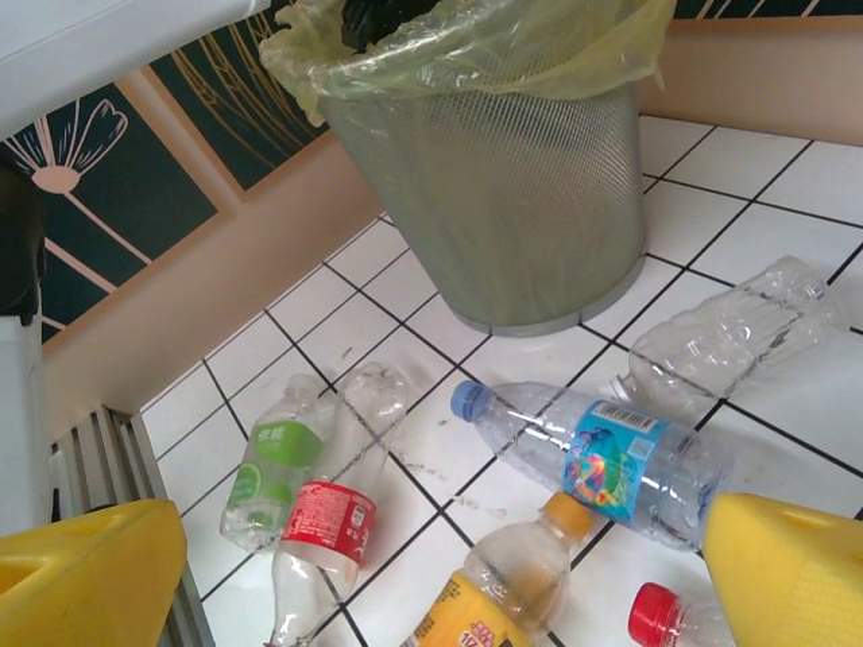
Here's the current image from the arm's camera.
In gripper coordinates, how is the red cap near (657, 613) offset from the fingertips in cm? Right by 11.5 centimetres, then down by 18.3 centimetres, then forward by 11.2 centimetres.
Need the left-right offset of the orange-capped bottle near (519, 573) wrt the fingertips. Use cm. Right by 4.9 centimetres.
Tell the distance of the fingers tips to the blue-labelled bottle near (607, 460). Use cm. 25.0 centimetres.
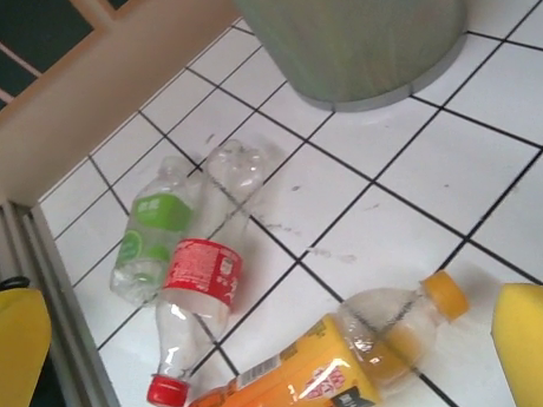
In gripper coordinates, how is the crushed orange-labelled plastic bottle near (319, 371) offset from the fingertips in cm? Right by 3.4 centimetres, then down by 18.1 centimetres, then forward by 12.3 centimetres.
